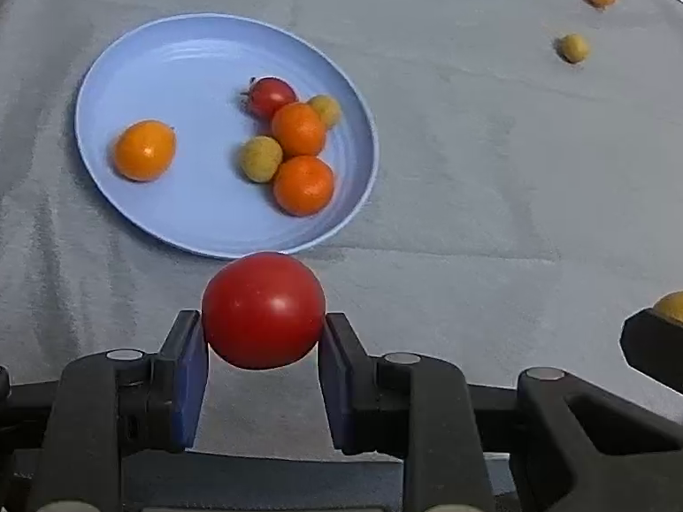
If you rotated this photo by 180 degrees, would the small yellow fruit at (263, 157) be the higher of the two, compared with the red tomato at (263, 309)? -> no
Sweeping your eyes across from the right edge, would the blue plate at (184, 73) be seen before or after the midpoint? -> after
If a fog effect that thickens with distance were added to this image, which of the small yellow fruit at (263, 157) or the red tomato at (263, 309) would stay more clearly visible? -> the red tomato
